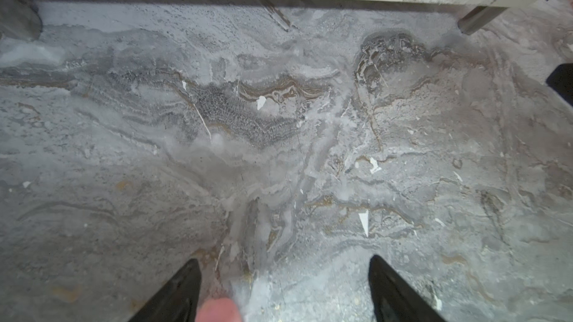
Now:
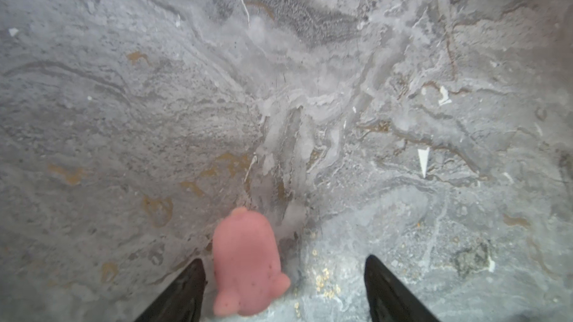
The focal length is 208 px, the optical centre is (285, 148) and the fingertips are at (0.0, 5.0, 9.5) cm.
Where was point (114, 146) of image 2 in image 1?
[105, 261]
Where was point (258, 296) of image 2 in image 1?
out of view
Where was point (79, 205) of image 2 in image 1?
[76, 318]
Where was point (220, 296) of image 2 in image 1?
out of view
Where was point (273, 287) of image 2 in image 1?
out of view
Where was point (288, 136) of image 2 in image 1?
[249, 224]
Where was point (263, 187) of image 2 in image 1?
[231, 272]
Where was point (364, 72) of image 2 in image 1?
[306, 159]
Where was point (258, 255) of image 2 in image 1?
out of view
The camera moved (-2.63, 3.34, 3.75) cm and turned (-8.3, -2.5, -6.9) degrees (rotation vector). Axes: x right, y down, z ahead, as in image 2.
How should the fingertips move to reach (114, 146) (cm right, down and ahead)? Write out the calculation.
Same point in image 1: (105, 261)
Lens distortion: small, but non-square pixels can throw off triangulation
Depth by eye ≈ 10.2 cm
Right of the camera = (x − centre x) × depth ÷ focal length = (114 − 285) × 10.2 ÷ 208 = -8.4 cm
Down from the camera = (y − centre y) × depth ÷ focal length = (146 − 148) × 10.2 ÷ 208 = -0.1 cm
Offset = (right, down, depth) − fingertips = (-8.4, -0.1, 10.2) − (0.0, 5.0, 9.5) = (-8.4, -5.1, 0.7) cm
Between the fingers? no
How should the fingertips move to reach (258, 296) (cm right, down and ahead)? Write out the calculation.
Same point in image 1: out of view, so can't triangulate
Depth by eye ≈ 9.2 cm
Right of the camera ≈ -1.2 cm
Down from the camera ≈ 6.1 cm
Offset = (right, down, depth) − fingertips = (-1.2, 6.1, 9.2) − (0.0, 5.0, 9.5) = (-1.2, 1.1, -0.3) cm
Between the fingers? yes
